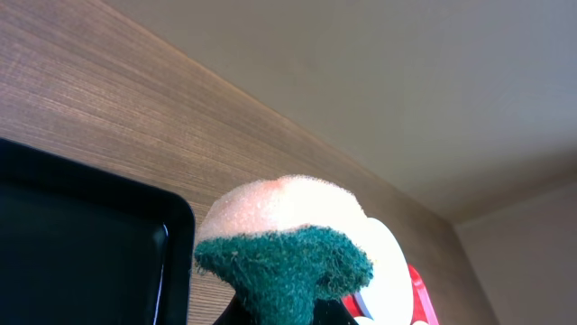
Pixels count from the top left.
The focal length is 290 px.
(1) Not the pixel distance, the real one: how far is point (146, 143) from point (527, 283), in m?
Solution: 1.121
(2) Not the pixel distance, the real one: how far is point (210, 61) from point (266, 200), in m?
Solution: 0.434
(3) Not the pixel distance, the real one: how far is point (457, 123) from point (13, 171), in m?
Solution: 0.710
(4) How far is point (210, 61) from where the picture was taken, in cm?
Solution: 45.6
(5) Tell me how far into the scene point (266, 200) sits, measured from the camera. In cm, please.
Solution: 7.3
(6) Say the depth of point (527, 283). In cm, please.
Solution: 88.5
